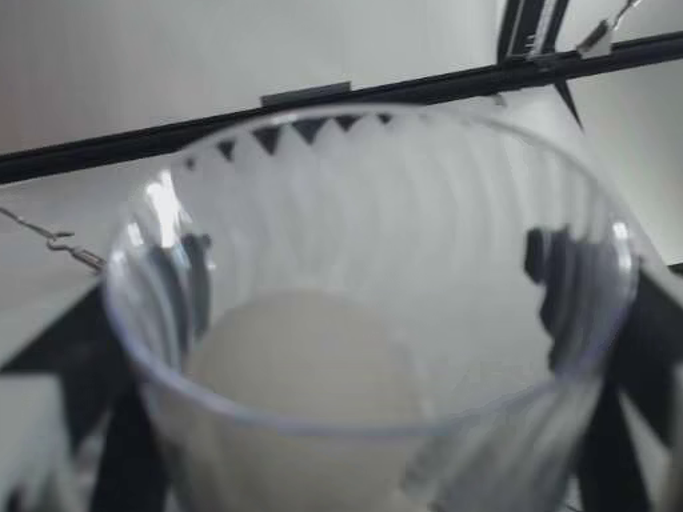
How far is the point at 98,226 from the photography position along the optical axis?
29.70 inches

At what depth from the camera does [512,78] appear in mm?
772

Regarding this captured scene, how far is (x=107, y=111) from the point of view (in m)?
0.808

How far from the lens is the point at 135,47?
0.794 metres

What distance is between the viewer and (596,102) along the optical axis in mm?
1827

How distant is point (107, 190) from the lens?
77.9cm

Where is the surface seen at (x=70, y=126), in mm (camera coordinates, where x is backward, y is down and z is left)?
(-810, -123, 257)

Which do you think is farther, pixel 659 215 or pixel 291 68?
pixel 659 215

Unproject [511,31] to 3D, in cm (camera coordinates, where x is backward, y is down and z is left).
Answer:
(-73.8, -19.6, -14.8)

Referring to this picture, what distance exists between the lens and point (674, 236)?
6.160 feet

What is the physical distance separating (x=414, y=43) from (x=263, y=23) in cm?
14.1

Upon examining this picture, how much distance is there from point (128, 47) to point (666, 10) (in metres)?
1.293

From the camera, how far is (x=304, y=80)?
795 mm

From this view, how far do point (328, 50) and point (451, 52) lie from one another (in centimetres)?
11.4

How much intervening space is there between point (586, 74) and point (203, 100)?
14.09 inches

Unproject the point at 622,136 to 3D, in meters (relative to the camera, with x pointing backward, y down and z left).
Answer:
(-1.836, -0.260, -0.610)

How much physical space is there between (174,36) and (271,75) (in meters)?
0.096

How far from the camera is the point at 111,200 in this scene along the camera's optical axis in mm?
770

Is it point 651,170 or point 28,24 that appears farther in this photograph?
point 651,170

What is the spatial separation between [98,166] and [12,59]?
0.421ft
